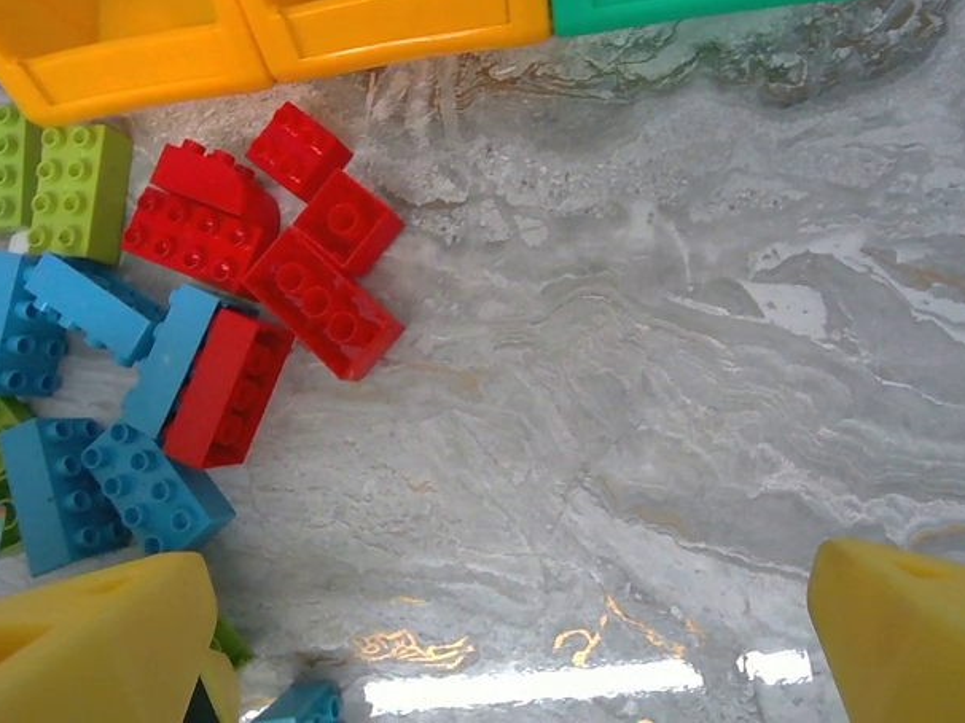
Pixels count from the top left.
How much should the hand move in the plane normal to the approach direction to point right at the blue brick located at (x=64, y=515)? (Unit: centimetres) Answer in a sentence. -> It's 18.5 cm left and 10.4 cm down in the gripper's frame.
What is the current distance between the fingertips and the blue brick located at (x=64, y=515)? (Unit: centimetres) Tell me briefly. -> It measures 25.0 cm.
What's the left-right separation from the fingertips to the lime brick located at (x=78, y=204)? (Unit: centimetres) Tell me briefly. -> That's 19.5 cm left.
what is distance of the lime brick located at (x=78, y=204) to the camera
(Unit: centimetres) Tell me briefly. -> It's about 28.1 cm away.
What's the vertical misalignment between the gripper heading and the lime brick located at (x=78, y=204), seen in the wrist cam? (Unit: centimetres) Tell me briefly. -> Around 0.9 cm up, I think.
